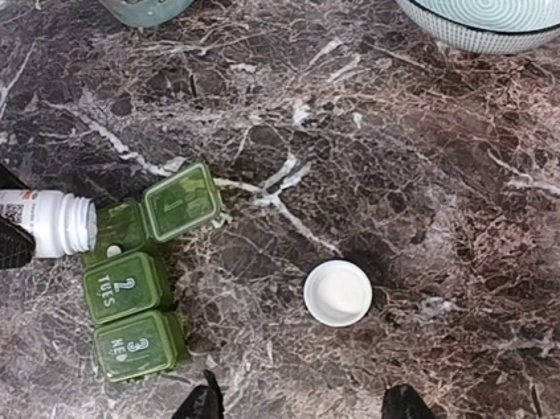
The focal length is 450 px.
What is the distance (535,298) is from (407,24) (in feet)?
0.53

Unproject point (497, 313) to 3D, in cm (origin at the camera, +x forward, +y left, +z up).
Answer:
(18.9, -9.9, -5.0)

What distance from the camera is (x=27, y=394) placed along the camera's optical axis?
0.24m

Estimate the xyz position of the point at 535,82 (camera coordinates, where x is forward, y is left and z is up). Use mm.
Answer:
(210, -137, 66)

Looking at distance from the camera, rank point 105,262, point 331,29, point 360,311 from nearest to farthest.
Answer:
point 360,311 → point 105,262 → point 331,29

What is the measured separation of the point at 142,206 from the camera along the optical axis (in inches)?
8.74

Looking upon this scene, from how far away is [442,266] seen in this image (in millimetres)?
201

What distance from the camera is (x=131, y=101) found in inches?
10.51

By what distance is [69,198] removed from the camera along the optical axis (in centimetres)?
20.0

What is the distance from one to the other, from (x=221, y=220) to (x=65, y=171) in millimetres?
115

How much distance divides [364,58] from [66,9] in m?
0.24

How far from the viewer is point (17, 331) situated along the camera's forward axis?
24.7cm

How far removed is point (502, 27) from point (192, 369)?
0.785ft

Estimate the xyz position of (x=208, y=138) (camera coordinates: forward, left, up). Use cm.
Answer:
(24.7, 4.0, 3.9)

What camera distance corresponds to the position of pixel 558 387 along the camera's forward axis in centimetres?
17.3

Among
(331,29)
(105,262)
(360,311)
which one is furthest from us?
(331,29)

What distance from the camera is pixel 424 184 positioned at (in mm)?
212

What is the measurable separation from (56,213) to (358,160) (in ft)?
0.48

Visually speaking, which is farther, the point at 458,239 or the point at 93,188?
the point at 93,188

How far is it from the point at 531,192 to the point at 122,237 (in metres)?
0.21

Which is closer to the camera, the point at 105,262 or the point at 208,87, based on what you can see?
the point at 105,262

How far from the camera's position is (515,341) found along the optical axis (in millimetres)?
184
